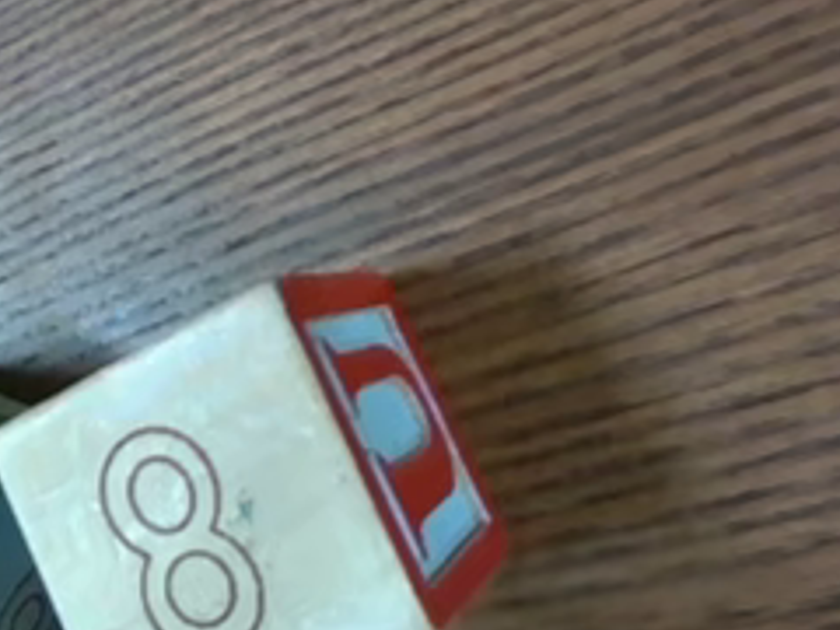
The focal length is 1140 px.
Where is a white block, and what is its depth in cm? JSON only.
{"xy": [239, 484], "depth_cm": 8.7}
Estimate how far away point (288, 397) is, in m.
0.085
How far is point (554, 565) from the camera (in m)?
0.108
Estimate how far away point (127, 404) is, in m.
0.090
